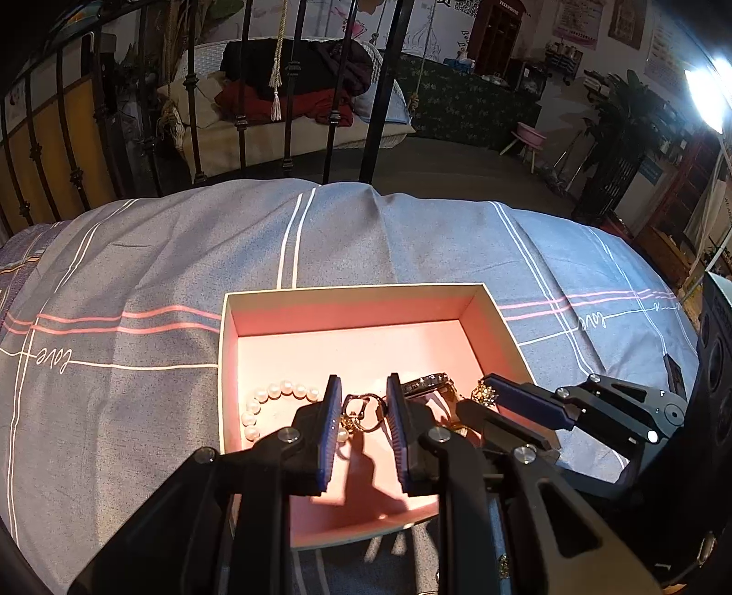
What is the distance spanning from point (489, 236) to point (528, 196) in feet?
6.52

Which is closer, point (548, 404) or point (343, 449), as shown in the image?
point (548, 404)

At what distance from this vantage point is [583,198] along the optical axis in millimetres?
1488

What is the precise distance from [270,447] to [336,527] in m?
0.11

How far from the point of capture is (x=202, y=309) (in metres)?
0.19

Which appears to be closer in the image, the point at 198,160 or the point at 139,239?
the point at 139,239

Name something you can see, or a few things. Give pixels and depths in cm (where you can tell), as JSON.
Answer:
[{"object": "pearl bracelet", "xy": [274, 391]}, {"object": "grey-blue checked bedspread", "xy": [366, 237], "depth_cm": 28.2}, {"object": "gold flower brooch", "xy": [482, 394], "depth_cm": 14.1}, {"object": "gold ring clasp", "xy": [364, 413]}, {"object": "watch", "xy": [426, 380], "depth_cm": 16.3}]

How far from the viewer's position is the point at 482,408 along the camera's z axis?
123mm

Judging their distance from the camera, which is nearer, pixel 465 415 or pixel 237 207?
pixel 465 415

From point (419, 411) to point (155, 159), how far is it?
0.73 metres

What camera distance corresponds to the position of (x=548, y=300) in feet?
0.96

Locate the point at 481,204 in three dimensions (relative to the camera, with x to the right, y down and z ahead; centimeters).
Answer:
(17.9, -16.4, 38.8)

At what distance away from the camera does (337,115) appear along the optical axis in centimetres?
55.4

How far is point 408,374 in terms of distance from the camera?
0.681 ft

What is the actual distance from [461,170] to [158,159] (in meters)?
2.04

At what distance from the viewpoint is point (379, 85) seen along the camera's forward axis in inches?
21.14

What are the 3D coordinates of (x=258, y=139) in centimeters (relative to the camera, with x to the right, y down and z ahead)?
(-41.1, -65.9, 88.0)

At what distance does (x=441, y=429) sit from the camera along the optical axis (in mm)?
79
